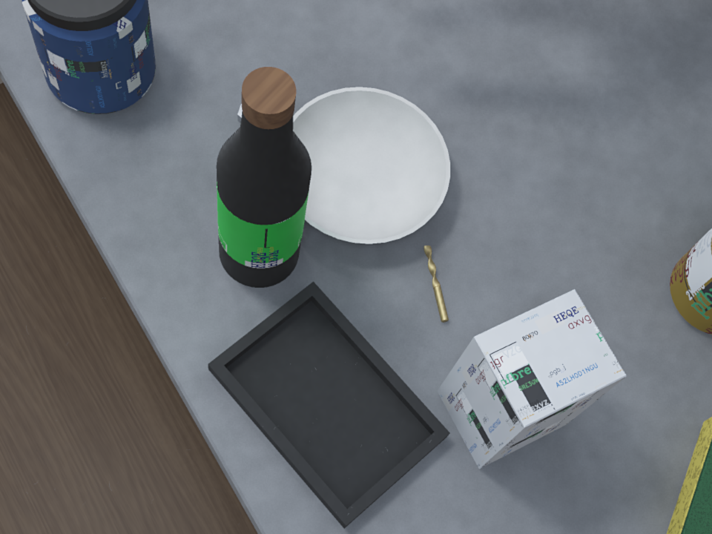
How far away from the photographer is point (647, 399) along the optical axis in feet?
2.604

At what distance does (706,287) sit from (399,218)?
228 mm

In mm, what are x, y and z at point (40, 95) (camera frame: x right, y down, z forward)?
(-244, -133, 832)

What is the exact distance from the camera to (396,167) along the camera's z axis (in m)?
0.838

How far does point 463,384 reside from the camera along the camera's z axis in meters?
0.716

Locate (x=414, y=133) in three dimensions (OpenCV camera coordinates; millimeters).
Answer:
(46, -104, 835)

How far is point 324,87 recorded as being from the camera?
2.827 ft

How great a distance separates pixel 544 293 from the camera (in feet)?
2.678

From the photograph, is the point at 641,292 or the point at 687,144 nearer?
the point at 641,292

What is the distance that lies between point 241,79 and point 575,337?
35.4cm

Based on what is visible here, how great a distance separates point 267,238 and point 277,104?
14.0 cm

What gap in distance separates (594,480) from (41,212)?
1108 mm

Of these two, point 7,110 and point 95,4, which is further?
point 7,110

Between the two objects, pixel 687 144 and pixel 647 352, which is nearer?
pixel 647 352

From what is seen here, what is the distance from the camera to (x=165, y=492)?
1.501 meters

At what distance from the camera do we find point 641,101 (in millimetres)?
889

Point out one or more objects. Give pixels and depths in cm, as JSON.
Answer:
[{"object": "box", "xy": [528, 377], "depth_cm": 65.3}]

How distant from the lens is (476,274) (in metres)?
0.816
